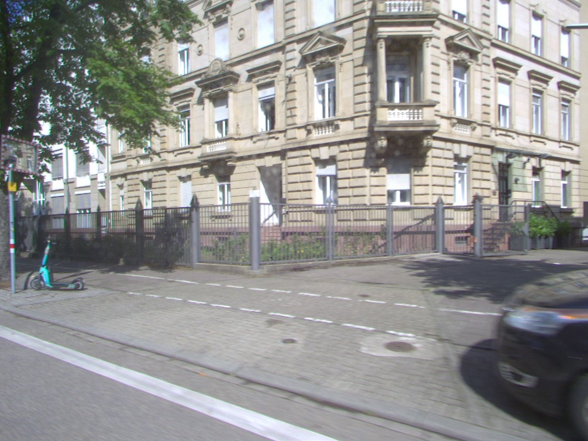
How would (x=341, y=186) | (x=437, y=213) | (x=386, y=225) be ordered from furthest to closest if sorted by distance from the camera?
1. (x=341, y=186)
2. (x=437, y=213)
3. (x=386, y=225)

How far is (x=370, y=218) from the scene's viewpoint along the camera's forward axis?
1437cm

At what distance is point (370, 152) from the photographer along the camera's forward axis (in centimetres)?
1453

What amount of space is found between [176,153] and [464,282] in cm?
1770

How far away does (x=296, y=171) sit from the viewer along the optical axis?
53.8 feet

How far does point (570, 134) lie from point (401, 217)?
13.5 meters

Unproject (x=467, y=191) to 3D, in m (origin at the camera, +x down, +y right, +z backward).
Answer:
(-1.24, 7.66, -15.83)

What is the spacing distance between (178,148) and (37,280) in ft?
42.9

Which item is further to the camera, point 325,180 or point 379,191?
point 325,180

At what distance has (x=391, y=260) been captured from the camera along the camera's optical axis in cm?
1268

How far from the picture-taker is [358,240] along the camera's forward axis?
1244 centimetres

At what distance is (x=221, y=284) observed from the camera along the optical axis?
9.07 metres

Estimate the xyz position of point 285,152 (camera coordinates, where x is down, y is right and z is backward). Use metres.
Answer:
(-3.05, -0.38, -16.99)

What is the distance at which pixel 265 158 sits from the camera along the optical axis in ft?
57.7

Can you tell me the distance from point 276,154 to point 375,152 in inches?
195

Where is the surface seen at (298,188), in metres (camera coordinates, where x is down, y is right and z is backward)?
(-1.39, 0.23, -16.32)

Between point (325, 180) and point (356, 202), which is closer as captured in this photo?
point (356, 202)

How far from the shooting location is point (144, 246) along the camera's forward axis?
13242mm

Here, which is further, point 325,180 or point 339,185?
point 325,180

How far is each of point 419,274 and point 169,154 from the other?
55.8 ft

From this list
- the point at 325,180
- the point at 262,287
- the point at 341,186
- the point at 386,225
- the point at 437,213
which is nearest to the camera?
the point at 262,287

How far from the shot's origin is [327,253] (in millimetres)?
11612

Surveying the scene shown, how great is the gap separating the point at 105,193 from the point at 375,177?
20.3 metres
